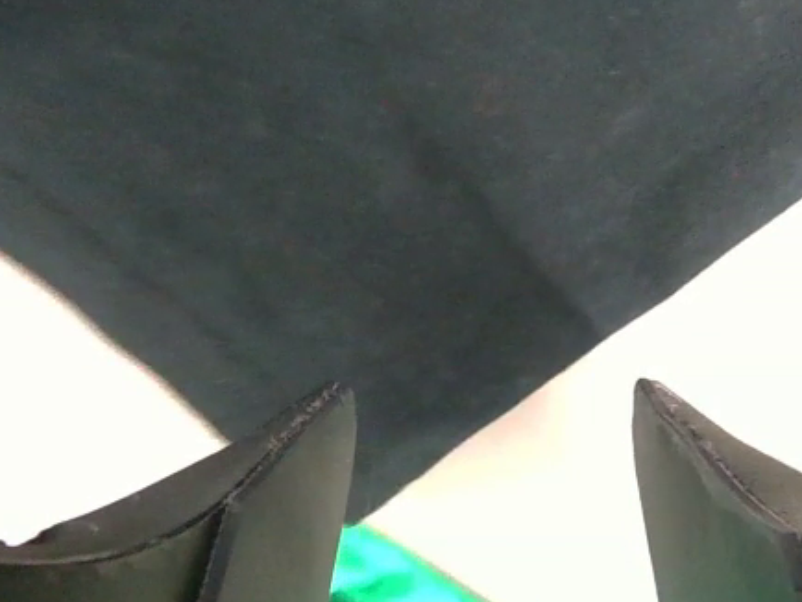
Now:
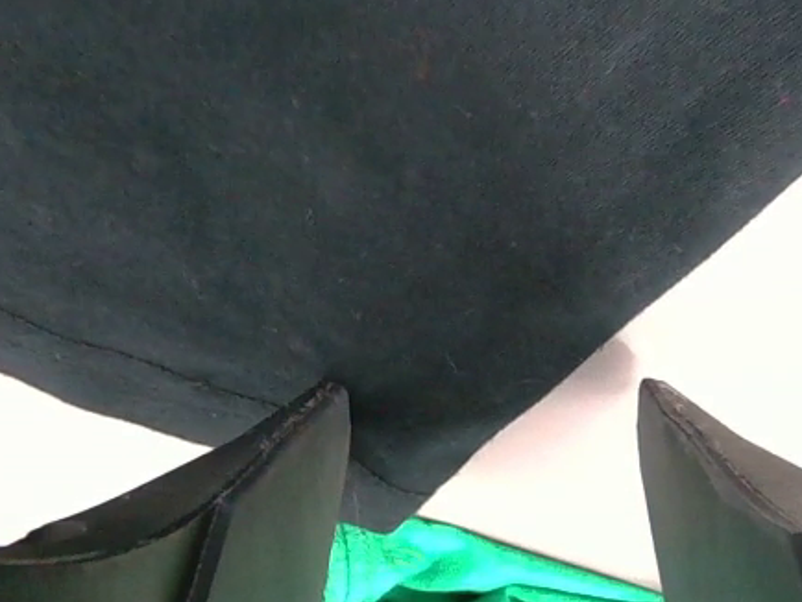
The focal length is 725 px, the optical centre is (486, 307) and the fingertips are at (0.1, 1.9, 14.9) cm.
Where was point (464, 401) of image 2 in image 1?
[444, 402]
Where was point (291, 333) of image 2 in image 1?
[314, 311]
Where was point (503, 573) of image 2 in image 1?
out of view
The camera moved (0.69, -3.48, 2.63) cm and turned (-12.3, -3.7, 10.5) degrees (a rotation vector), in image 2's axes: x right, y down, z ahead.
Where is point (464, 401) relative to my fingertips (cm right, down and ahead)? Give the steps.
In image 1: (444, 402)
Lens distortion: small
Without the rotation = (444, 402) rotated by (12.3, 3.7, -10.5) degrees = (495, 248)
Parallax in y = 248 - 401 = -153 px
Pixels from centre = 248 - 307 = -59 px
Depth = (focal length * move down - pixels from centre * move ahead) / parallax = (725 * (-3.48) - (-59) * 2.63) / (-153) = (-2523 - (-155.17)) / (-153) = -2367.83 / (-153) = 15.5 cm
Right of the camera = (x - centre x) * depth / focal length = (464 - 486) * 15.5 / 725 = -0.5 cm
Down from the camera = (y - centre y) * depth / focal length = (401 - 307) * 15.5 / 725 = 2.0 cm
Offset = (right, down, depth) - fingertips = (-0.5, 2.0, 15.5) - (0.1, 1.9, 14.9) = (-0.6, 0.1, 0.6) cm
Would closing now pinch that exact spot? yes
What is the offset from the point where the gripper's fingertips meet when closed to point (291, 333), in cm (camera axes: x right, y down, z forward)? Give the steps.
In image 1: (314, 311)
Lens distortion: small
Without the rotation = (314, 311) rotated by (12.3, 3.7, -10.5) degrees = (349, 182)
Parallax in y = 182 - 333 = -151 px
Pixels from centre = 182 - 307 = -125 px
Depth = (focal length * move down - pixels from centre * move ahead) / parallax = (725 * (-3.48) - (-125) * 2.63) / (-151) = (-2523 - (-328.75)) / (-151) = -2194.25 / (-151) = 14.5 cm
Right of the camera = (x - centre x) * depth / focal length = (291 - 486) * 14.5 / 725 = -3.9 cm
Down from the camera = (y - centre y) * depth / focal length = (333 - 307) * 14.5 / 725 = 0.5 cm
Offset = (right, down, depth) - fingertips = (-3.9, 0.5, 14.5) - (0.1, 1.9, 14.9) = (-4.0, -1.4, -0.4) cm
Would closing now pinch that exact spot? maybe
